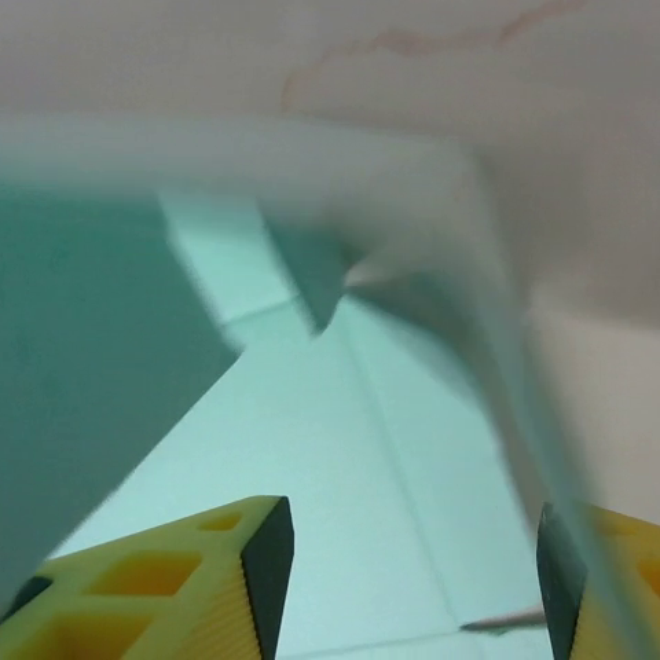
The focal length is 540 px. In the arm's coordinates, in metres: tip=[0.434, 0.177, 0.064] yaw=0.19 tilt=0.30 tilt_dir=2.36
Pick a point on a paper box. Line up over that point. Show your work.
Paper box: pixel (343, 454)
Spot straight below the gripper: (444, 424)
Offset right in the image ≈ -0.028 m
Offset up in the image ≈ -0.011 m
Image right, in the arm's axes = (cos(yaw), sin(yaw)) = (cos(0.19), sin(0.19)) = (0.982, 0.189)
Image up, in the arm's axes = (-sin(yaw), cos(yaw)) = (-0.189, 0.982)
Move = offset right × image right + offset up × image up = -0.028 × (0.982, 0.189) + (-0.011) × (-0.189, 0.982) = (-0.025, -0.016) m
Goal = tip + move = (0.434, 0.177) + (-0.025, -0.016) = (0.409, 0.161) m
Length of the move = √((-0.025)² + (-0.016)²) = 0.030 m
Already lined up (within 0.02 m)? 0.030 ≥ 0.02, so no
